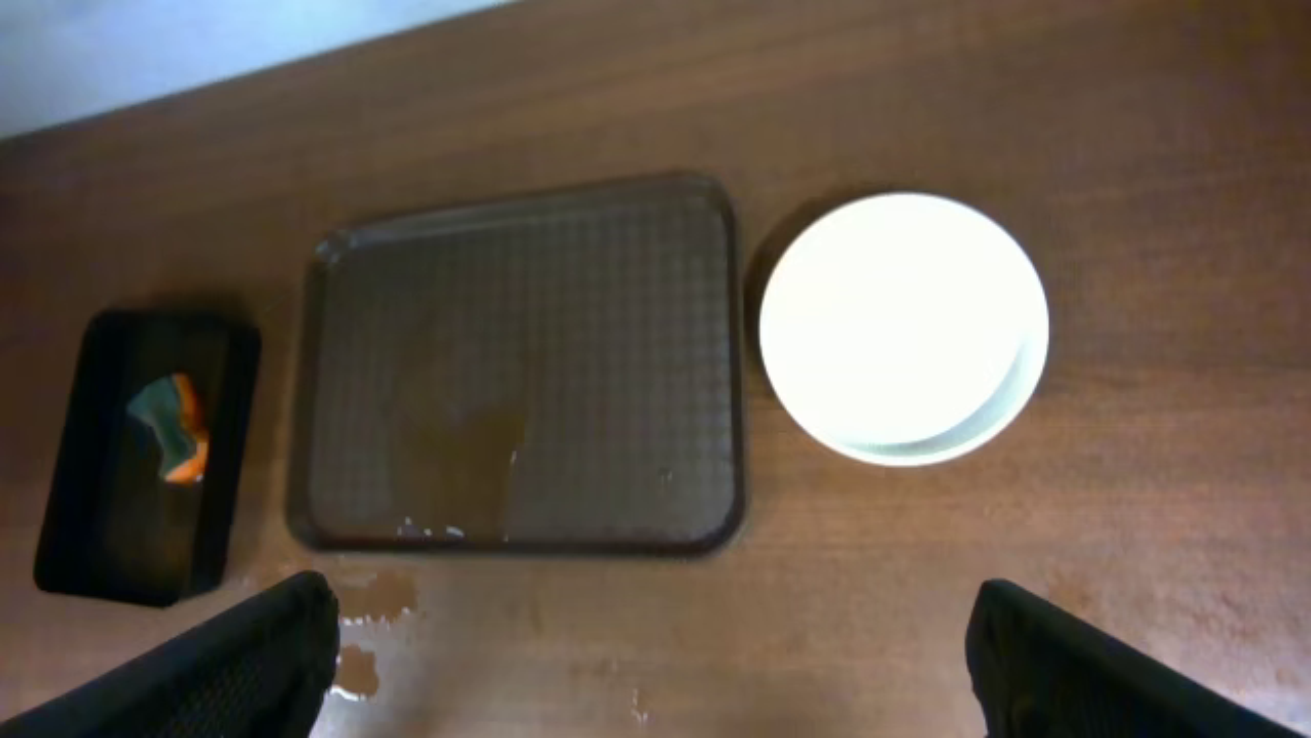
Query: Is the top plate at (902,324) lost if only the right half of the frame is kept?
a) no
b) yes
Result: a) no
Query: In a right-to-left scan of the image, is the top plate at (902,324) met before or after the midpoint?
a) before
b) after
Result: a) before
